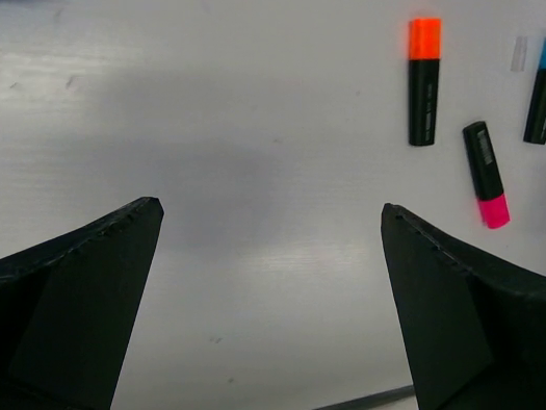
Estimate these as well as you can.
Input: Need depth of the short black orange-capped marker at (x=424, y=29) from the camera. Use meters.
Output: Maybe 0.324m.
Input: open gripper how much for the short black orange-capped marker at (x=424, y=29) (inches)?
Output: 0.9in wide.
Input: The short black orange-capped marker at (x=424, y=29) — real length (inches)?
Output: close to 4.0in
